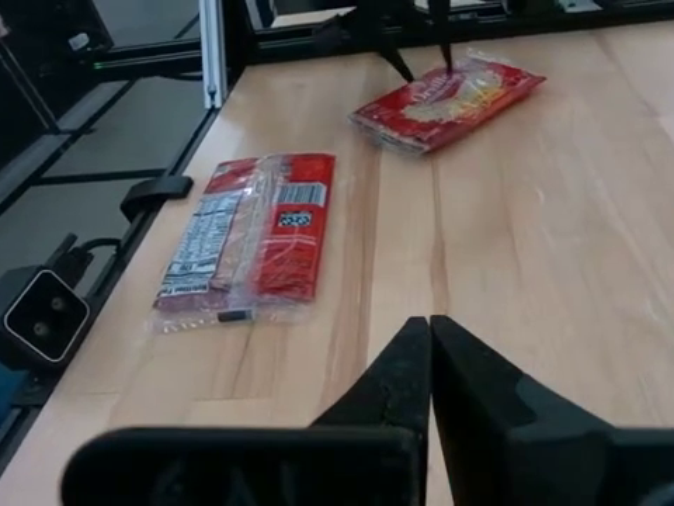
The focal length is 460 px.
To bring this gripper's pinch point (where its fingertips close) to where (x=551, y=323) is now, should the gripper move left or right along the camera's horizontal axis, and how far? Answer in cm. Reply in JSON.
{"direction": "right", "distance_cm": 9.5}

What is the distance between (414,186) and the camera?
34.3 centimetres

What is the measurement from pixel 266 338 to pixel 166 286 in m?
0.08

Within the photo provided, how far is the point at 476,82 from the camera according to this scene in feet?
1.38

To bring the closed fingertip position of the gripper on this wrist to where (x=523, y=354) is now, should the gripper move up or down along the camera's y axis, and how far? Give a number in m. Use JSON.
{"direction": "down", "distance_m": 0.034}

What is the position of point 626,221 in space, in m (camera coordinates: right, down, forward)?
(0.188, -0.021, 0.277)

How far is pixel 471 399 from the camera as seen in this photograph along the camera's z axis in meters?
0.07

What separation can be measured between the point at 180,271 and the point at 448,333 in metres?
0.25

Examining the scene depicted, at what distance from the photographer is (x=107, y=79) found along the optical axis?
631 millimetres

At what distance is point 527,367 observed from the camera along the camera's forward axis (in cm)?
22.2

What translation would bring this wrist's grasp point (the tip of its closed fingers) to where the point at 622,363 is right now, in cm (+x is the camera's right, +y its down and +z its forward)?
(12.1, 3.6, 10.4)

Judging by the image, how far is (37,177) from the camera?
216.4cm

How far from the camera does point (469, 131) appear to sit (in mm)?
382

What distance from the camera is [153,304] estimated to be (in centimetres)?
30.0

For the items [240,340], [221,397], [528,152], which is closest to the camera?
[221,397]

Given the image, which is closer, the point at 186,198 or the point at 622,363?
the point at 622,363

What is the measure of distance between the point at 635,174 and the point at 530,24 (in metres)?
0.28

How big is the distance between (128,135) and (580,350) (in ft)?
8.11

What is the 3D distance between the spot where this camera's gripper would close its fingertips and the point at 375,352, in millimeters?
143

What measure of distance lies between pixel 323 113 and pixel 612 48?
1.003 feet

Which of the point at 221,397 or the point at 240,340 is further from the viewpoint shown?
the point at 240,340

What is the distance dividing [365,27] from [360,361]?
328 mm

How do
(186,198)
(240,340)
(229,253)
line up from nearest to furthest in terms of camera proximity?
(240,340)
(229,253)
(186,198)

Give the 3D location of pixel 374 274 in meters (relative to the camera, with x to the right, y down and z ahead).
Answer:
(0.024, 0.014, 0.288)

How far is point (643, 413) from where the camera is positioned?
19.4 centimetres

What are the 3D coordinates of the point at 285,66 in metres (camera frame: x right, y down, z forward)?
(-0.059, -0.220, 0.547)

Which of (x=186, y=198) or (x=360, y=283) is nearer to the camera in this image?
(x=360, y=283)
